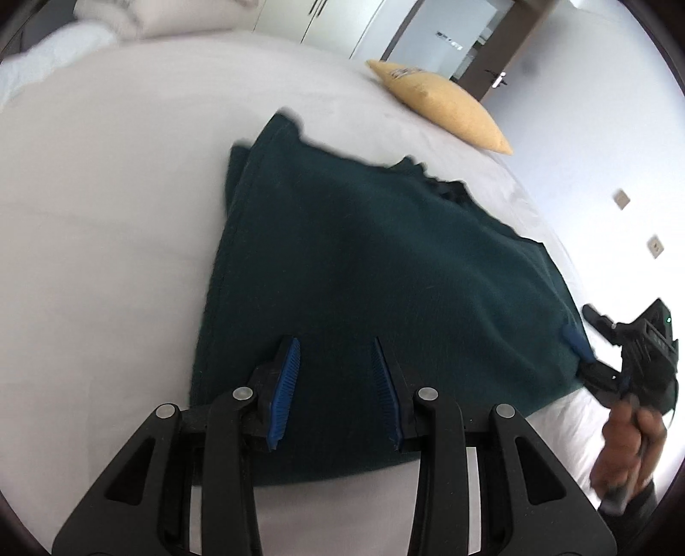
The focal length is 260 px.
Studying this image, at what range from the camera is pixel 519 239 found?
35.0cm

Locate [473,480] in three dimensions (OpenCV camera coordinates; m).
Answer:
(0.096, 0.142, 0.120)

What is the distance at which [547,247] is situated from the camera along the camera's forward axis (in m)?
0.478

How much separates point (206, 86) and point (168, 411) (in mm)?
381

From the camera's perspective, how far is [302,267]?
0.504ft

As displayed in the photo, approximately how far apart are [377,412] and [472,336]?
0.322 ft

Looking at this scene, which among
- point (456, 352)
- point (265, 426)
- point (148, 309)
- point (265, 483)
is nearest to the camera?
point (265, 426)

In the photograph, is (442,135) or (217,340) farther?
(442,135)

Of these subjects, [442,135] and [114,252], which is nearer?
[114,252]

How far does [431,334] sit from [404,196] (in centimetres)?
14.9

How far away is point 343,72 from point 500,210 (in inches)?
23.55

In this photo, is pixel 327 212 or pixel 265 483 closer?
pixel 265 483

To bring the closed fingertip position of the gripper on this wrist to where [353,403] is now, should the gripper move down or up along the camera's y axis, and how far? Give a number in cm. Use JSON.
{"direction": "down", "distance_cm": 3.0}

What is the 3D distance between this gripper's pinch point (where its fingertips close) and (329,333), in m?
0.010

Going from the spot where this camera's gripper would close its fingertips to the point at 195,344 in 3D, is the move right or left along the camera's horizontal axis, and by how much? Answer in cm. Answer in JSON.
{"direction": "left", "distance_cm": 6.7}

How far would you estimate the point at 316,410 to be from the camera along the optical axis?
0.115 metres

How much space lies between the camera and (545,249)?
38.8 centimetres

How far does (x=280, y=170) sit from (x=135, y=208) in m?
0.112

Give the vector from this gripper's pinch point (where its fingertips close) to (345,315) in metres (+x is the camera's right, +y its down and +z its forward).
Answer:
(0.006, -0.011, 0.017)

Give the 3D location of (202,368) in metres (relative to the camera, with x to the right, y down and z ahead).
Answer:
(-0.060, 0.043, 0.103)

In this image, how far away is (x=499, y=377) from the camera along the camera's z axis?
16.3 centimetres

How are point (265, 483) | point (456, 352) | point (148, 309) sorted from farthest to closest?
point (456, 352) > point (148, 309) > point (265, 483)

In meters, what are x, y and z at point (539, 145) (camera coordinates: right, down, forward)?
(1.559, -0.982, 1.371)

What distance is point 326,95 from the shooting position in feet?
1.299

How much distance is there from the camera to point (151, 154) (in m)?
0.162

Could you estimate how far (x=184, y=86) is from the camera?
0.244 m

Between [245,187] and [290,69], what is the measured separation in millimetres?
471
